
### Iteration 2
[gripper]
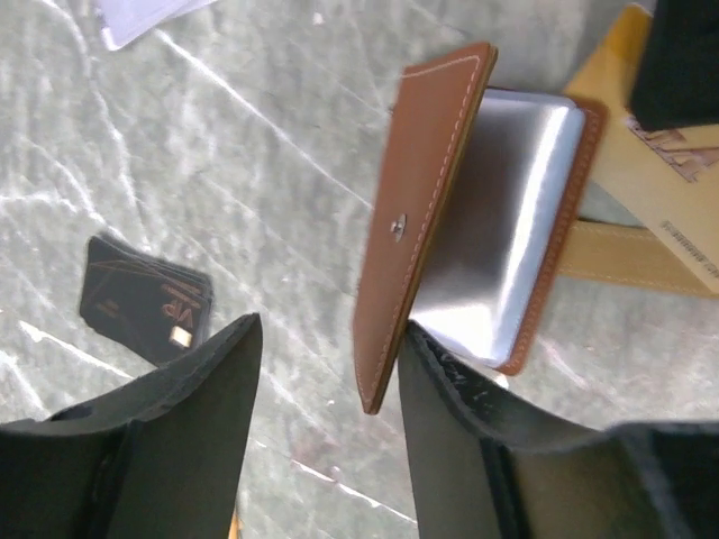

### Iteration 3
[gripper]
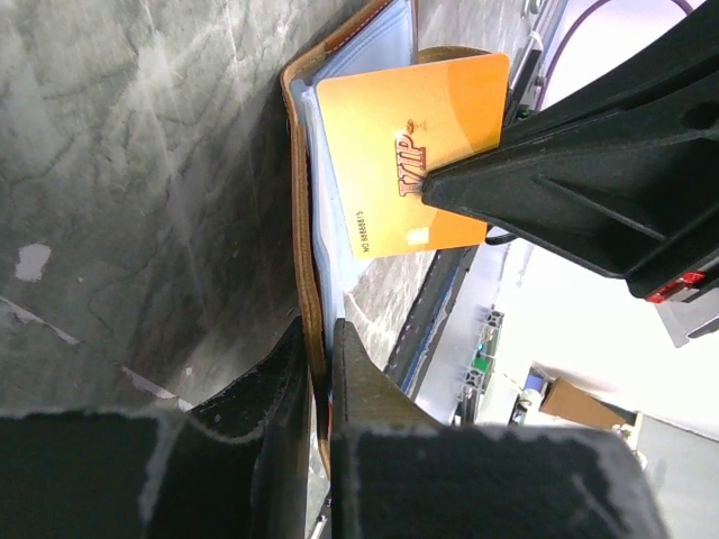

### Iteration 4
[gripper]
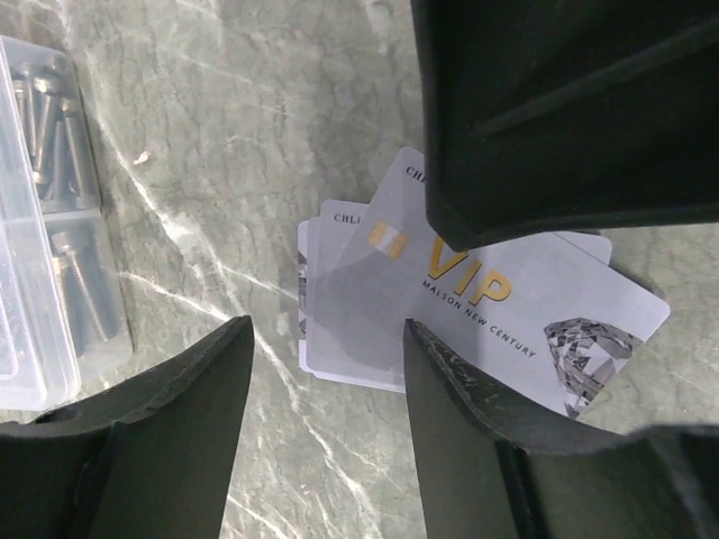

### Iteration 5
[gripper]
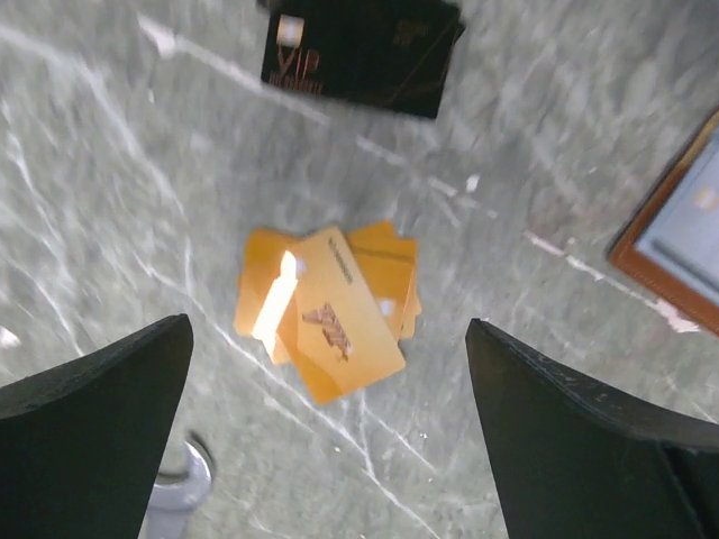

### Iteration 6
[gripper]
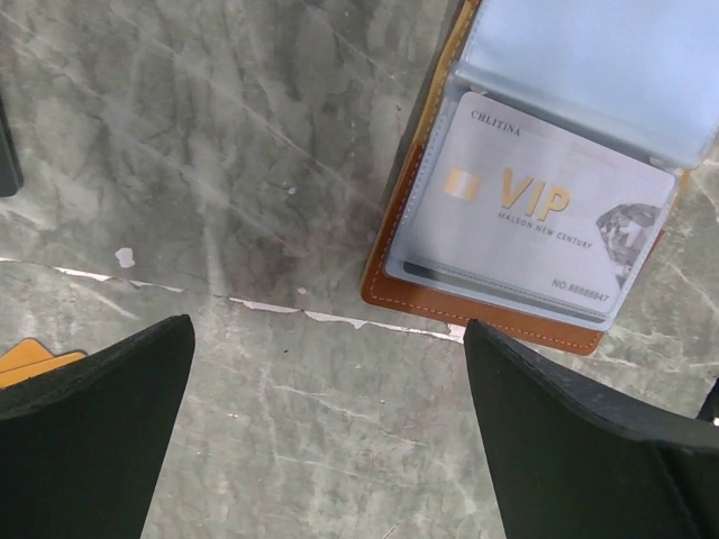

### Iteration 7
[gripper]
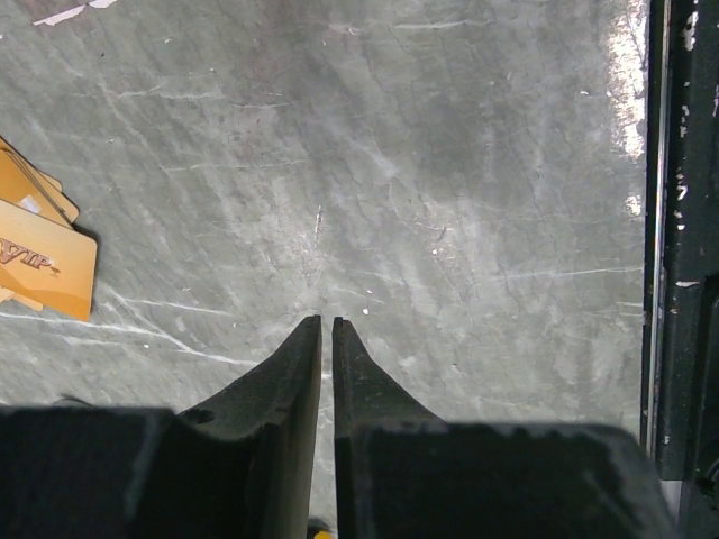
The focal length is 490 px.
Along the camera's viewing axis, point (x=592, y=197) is 18.6cm out.
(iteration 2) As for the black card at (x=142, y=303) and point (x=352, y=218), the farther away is the black card at (x=142, y=303).
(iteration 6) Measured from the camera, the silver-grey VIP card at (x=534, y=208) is 16.5cm away.
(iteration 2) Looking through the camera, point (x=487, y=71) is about 11.3cm away.
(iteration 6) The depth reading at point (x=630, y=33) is 15.0cm.
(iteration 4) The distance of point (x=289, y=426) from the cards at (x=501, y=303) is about 9.3cm.
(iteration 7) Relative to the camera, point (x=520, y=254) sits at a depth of 20.3cm.
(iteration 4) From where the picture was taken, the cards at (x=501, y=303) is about 14.9cm away.
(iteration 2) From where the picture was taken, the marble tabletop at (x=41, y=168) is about 28.3cm away.
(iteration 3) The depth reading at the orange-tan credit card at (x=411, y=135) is 15.3cm.
